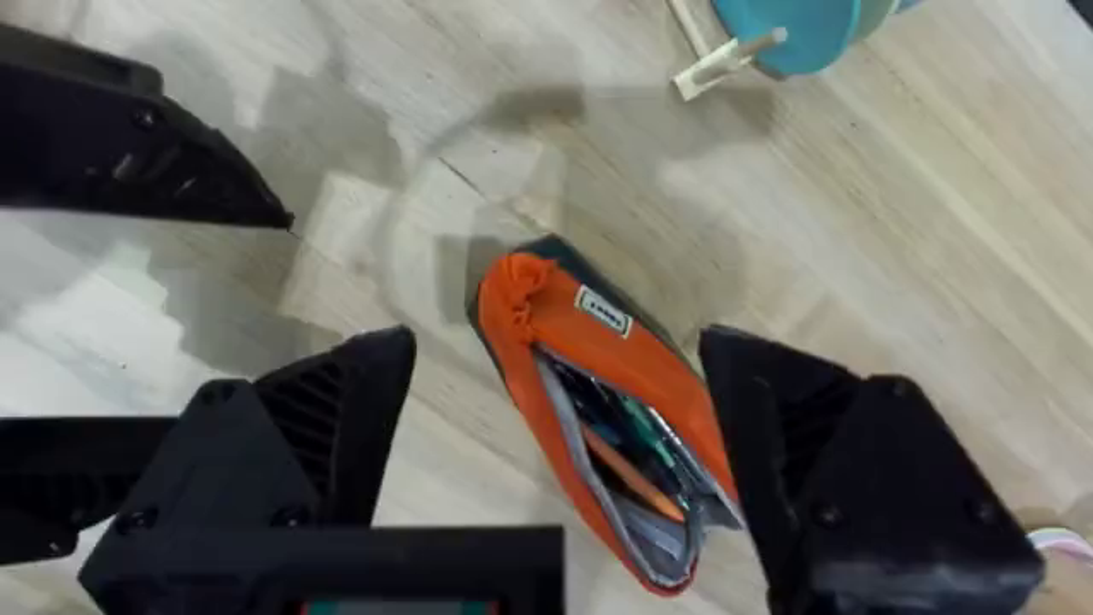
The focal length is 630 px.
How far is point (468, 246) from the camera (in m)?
0.390
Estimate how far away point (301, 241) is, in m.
0.382
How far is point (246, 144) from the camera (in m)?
0.366
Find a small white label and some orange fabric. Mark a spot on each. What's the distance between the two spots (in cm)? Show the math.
Small white label: pixel (590, 301), depth ≈ 36.4 cm
Orange fabric: pixel (530, 315), depth ≈ 32.1 cm
Difference across the image ≈ 3.4 cm
Depth difference = 36.4 - 32.1 = 4.3 cm
Distance = √(difference across the image² + depth difference²) = √(3.4² + 4.3²) = 5.5 cm
